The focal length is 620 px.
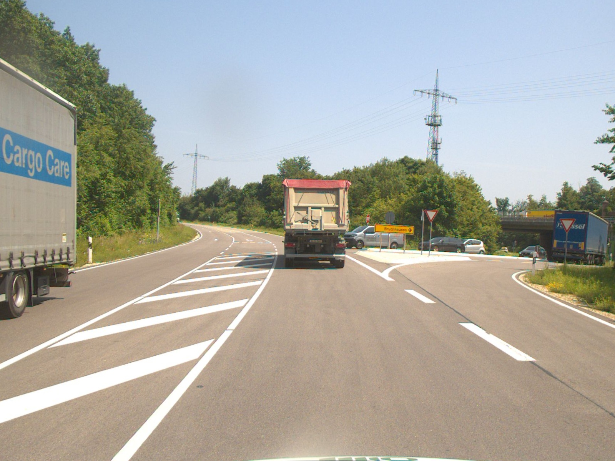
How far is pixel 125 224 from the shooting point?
53512mm

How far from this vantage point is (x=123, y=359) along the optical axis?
287 inches

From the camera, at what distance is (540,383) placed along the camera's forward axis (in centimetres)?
615

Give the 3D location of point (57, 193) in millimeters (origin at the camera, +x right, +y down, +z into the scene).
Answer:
(-4872, -682, 12325)

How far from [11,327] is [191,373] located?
448cm

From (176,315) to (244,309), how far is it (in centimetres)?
141

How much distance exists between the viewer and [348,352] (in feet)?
25.5

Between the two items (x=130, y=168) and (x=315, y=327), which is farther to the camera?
(x=130, y=168)

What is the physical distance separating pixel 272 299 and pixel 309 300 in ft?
2.69

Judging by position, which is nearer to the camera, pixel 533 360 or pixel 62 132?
pixel 533 360

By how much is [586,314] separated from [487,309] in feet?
6.35

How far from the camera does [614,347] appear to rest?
832cm

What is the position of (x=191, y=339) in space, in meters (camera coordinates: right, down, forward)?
(-1.59, 1.43, 8.60)

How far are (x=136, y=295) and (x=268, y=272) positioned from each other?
835 cm

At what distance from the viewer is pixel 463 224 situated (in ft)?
239

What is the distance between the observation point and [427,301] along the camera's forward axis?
13.5 m

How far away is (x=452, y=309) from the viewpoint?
12.3m

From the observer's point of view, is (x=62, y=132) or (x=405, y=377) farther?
(x=62, y=132)

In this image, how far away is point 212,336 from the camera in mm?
8866

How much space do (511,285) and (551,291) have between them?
4.26ft

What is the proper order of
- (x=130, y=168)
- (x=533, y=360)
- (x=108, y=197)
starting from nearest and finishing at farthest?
(x=533, y=360)
(x=108, y=197)
(x=130, y=168)

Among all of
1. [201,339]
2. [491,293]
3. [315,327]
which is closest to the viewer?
[201,339]

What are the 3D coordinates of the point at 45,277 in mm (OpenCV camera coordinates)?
(-5062, 869, 12264)
